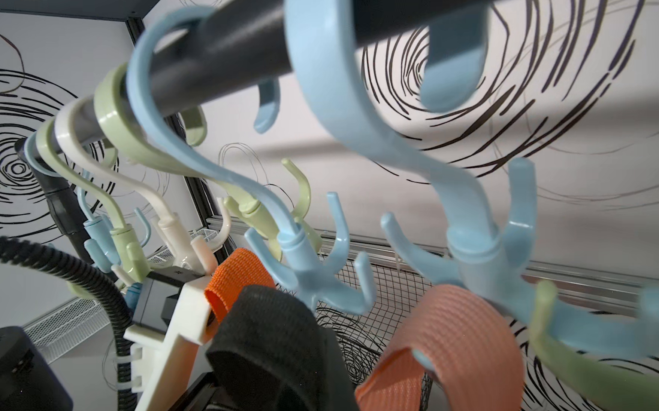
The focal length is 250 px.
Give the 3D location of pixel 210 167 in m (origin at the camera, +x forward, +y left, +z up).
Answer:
(0.081, 0.040, 0.012)

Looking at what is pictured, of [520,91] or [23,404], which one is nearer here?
[23,404]

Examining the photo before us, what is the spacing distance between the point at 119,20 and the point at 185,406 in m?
0.806

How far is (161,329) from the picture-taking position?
0.148m

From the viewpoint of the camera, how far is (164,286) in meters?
0.150

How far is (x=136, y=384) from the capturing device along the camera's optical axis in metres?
0.155

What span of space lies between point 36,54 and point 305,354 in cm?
78.8

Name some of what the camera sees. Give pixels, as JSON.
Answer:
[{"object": "light blue hook", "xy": [313, 282]}, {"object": "salmon strap", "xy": [469, 344]}]

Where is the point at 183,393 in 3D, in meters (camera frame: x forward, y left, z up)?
(0.168, 0.100, -0.120)

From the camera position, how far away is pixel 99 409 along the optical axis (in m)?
0.596

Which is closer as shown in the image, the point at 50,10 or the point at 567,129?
the point at 567,129

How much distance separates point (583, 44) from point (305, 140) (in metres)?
0.368

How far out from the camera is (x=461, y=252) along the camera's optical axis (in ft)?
0.284

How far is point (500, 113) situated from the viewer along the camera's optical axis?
0.305m

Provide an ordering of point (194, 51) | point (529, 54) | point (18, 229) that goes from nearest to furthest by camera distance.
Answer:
point (194, 51) → point (529, 54) → point (18, 229)

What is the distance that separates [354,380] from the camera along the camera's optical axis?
720mm

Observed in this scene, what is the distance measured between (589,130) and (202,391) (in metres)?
0.420

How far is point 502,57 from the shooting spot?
28.3cm
